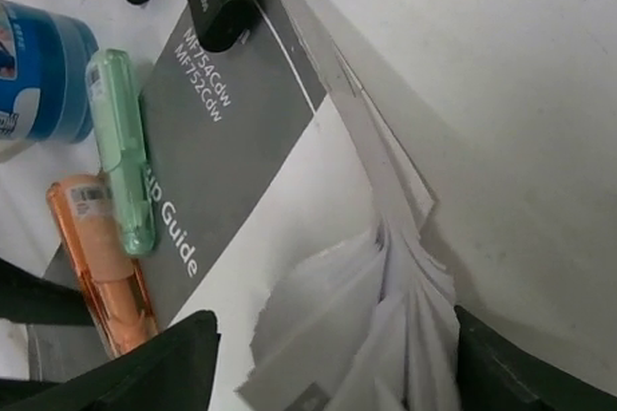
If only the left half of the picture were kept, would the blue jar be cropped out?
no
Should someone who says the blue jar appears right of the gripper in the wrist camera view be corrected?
yes
